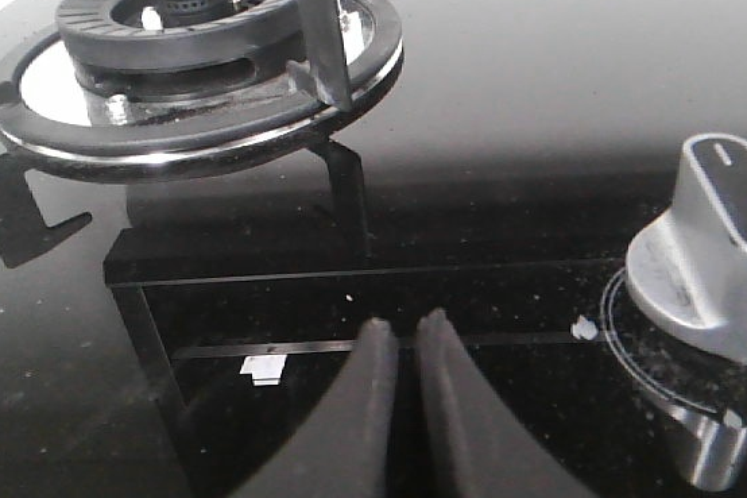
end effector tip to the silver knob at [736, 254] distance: 7.0 centimeters
